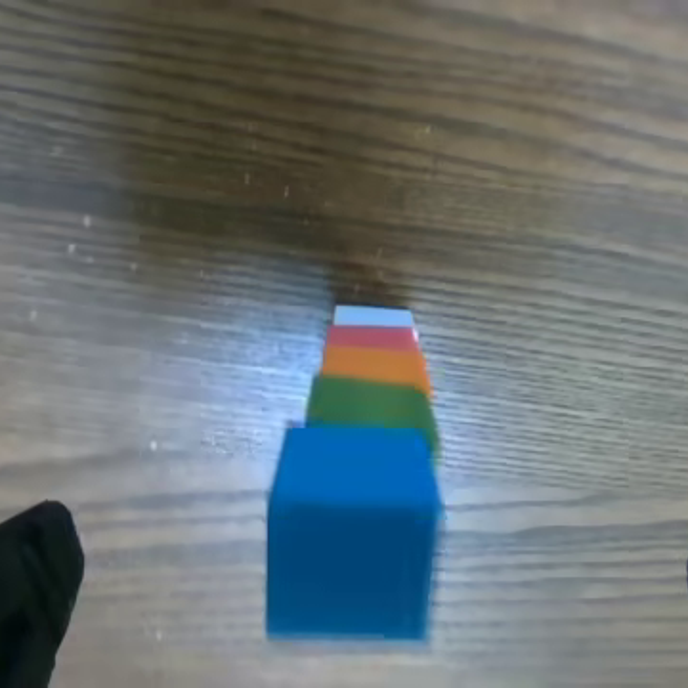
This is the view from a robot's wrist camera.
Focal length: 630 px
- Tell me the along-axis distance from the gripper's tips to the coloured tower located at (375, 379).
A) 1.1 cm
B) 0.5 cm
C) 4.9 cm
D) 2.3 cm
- C) 4.9 cm
